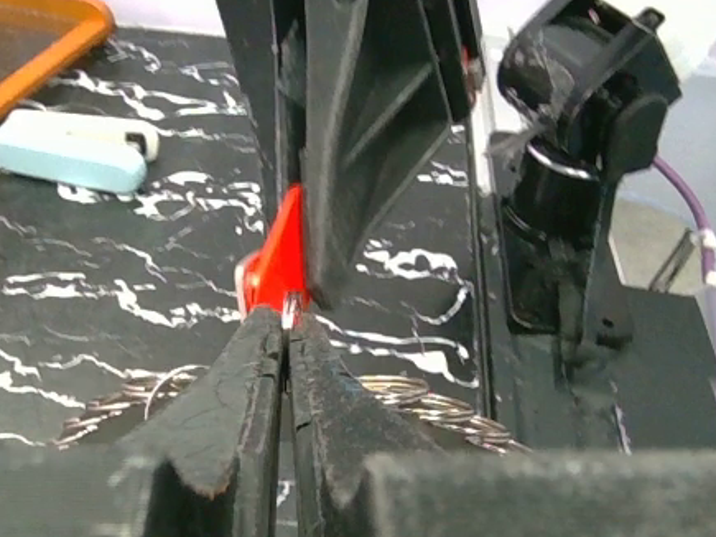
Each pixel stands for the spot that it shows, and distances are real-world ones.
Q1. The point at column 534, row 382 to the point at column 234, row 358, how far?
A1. Around 0.308 m.

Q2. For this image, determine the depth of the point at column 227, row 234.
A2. Around 0.448 m.

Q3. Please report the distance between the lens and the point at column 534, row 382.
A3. Roughly 0.395 m.

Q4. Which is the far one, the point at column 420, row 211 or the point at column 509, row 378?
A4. The more distant is the point at column 420, row 211.

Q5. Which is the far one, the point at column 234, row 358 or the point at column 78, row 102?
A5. The point at column 78, row 102 is further.

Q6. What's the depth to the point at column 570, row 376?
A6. About 0.399 m.

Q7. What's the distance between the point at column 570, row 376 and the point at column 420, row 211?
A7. Looks like 0.149 m.

